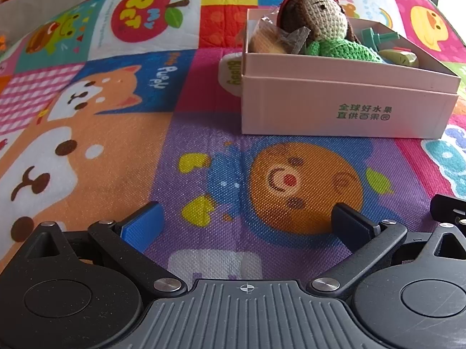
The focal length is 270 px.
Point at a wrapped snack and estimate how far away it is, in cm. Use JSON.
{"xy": [273, 39], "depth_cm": 22.4}
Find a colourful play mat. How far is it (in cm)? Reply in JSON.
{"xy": [66, 127], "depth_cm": 22.4}
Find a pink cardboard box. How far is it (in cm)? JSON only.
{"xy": [345, 106], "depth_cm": 19.9}
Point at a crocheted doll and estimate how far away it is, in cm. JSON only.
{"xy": [320, 24], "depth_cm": 21.7}
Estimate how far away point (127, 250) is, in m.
0.07
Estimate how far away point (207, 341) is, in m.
0.04
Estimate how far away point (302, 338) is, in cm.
4.3
